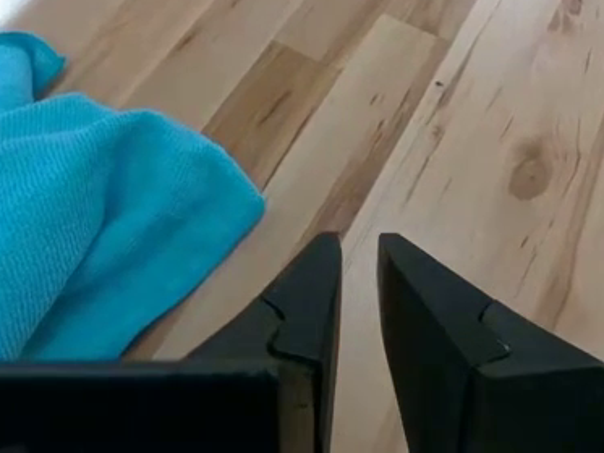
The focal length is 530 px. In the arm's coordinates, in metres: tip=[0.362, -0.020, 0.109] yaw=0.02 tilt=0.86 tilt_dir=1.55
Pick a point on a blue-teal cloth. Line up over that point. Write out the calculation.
Blue-teal cloth: at (26, 220)
Going straight down, the gripper lands at: (334, 360)
Error right in the image ≈ -0.110 m
Error up in the image ≈ 0.037 m
Image right, in the arm's axes = (cos(yaw), sin(yaw)) = (cos(0.02), sin(0.02)) = (1.000, 0.020)
Image up, in the arm's axes = (-sin(yaw), cos(yaw)) = (-0.020, 1.000)
Move = error right · image right + error up · image up = -0.110 · (1.000, 0.020) + 0.037 · (-0.020, 1.000) = (-0.111, 0.035) m
Goal = tip + move = (0.362, -0.020) + (-0.111, 0.035) = (0.251, 0.015) m
Length of the move = √((-0.111)² + 0.035²) = 0.116 m
Lined up before moving (within 0.02 m)? 0.116 ≥ 0.02, so no
